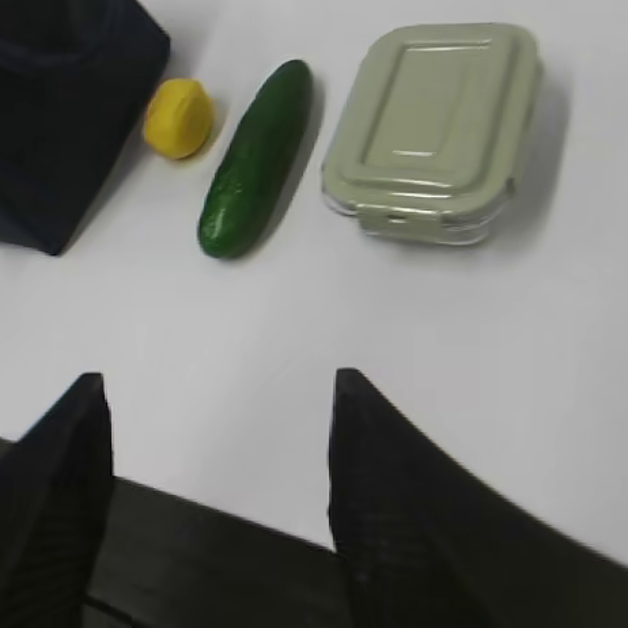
Q: Give me the width of the lemon, please. In centimeters, please. Format: JSON
A: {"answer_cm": 4.9}
Q: gripper aperture needed for the cucumber in centimeters? Format: JSON
A: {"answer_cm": 4.2}
